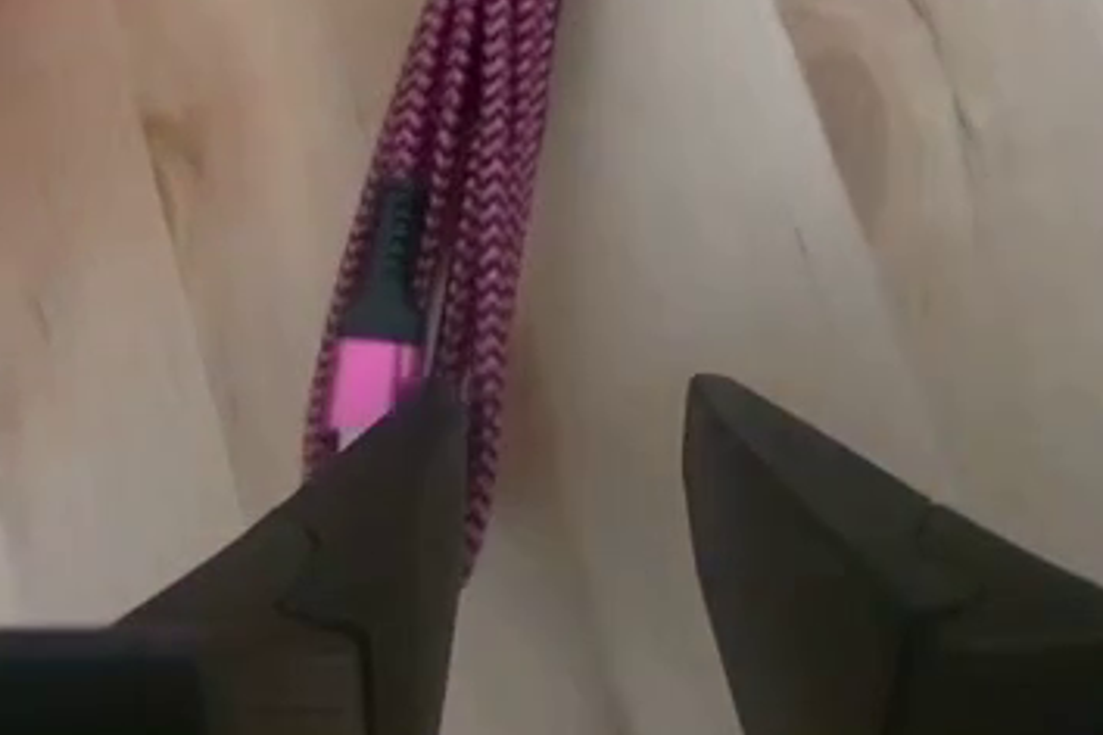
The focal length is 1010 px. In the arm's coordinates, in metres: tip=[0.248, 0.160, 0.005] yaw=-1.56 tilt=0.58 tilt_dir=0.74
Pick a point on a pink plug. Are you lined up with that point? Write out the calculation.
Pink plug: at (378, 372)
Going straight down, the gripper lands at: (622, 405)
Offset right in the picture ≈ -0.020 m
Offset up in the picture ≈ 0.004 m
Picture right, in the arm's axes = (cos(yaw), sin(yaw)) = (cos(-1.56), sin(-1.56)) = (0.011, -1.000)
Picture up, in the arm's axes = (-sin(yaw), cos(yaw)) = (1.000, 0.011)
Move = offset right × picture right + offset up × picture up = -0.020 × (0.011, -1.000) + 0.004 × (1.000, 0.011) = (0.004, 0.020) m
New position = tip + move = (0.248, 0.160) + (0.004, 0.020) = (0.252, 0.180) m
Distance to move = √(0.004² + 0.020²) = 0.02040 m
Lined up (within 0.02 m)? 0.02040 ≥ 0.02, so no
